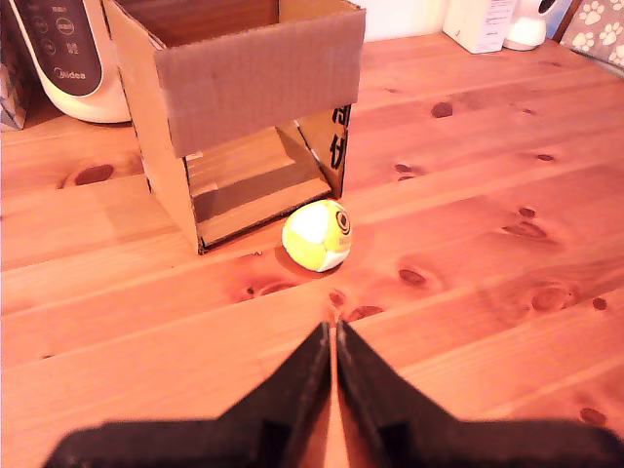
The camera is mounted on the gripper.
Input: What is the distance between the camera and the point at (442, 154)? Reply in plain English.
Output: The point at (442, 154) has a depth from the camera of 49.0 cm.
Input: At which pixel can you see the footbag, and how far away, in cm? Don't guess: give "missing" if it isn't shown.
Output: (317, 235), 34.0 cm
